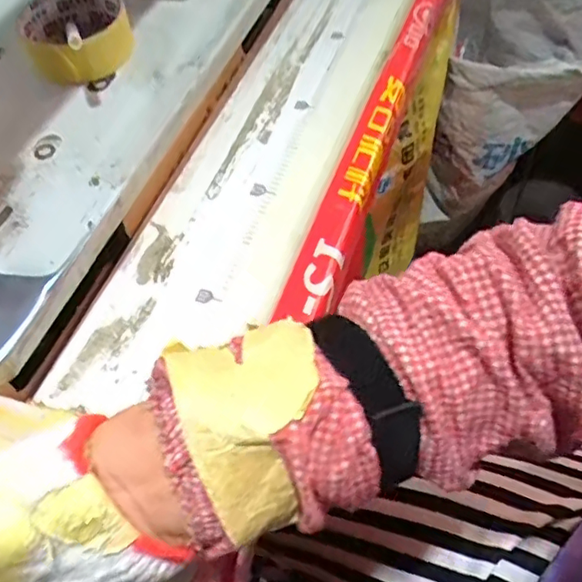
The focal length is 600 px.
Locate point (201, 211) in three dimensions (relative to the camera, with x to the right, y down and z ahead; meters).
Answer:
(-0.066, -0.059, 0.441)

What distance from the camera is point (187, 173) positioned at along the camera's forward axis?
466mm

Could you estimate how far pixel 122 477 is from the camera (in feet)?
0.711

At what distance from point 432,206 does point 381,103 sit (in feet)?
2.210

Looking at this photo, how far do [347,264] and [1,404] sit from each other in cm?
23.3

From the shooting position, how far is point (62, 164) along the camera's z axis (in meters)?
0.399

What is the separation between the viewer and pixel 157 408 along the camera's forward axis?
0.753ft

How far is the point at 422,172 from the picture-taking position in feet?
2.773

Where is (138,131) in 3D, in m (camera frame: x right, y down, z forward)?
(-0.106, -0.110, 0.415)

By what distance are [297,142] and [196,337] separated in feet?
0.620

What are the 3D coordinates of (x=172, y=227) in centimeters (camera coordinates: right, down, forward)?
(-8.6, -4.6, 43.3)

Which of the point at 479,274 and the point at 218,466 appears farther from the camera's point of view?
the point at 479,274

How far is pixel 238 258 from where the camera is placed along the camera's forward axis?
0.415 metres

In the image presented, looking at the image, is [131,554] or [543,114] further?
[543,114]

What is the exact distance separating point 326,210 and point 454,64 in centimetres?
52.6

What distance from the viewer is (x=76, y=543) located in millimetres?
204

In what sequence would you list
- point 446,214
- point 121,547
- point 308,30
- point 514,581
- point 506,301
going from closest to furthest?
1. point 121,547
2. point 506,301
3. point 514,581
4. point 308,30
5. point 446,214

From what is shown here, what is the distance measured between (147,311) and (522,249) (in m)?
0.234

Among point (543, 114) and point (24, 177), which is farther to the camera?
point (543, 114)

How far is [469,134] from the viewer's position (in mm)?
922

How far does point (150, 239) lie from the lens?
42.7 cm

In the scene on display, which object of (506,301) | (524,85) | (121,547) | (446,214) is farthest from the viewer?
(446,214)

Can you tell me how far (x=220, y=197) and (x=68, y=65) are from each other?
0.145 metres
